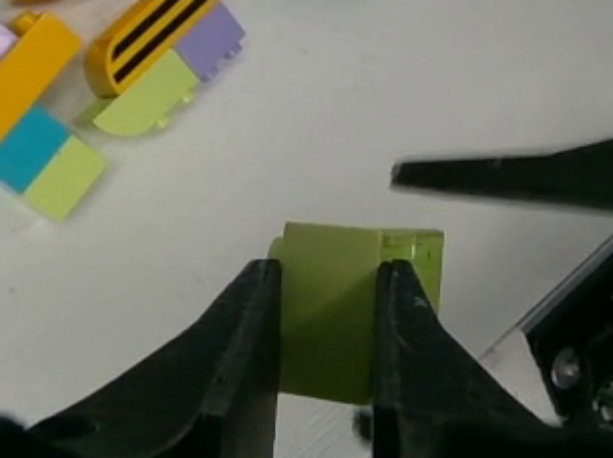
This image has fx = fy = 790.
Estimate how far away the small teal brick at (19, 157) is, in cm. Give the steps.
Real size ~ 3.1 cm
Opposite edges: (1, 180), (53, 118)
Apparent size = sqrt((53 - 1)**2 + (180 - 118)**2) = 81 px
Distance = focal length * real size / apparent size = 790 * 3.1 / 81 = 30.2 cm
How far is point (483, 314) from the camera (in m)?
0.49
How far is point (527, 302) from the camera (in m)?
0.51
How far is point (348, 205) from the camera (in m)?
0.43
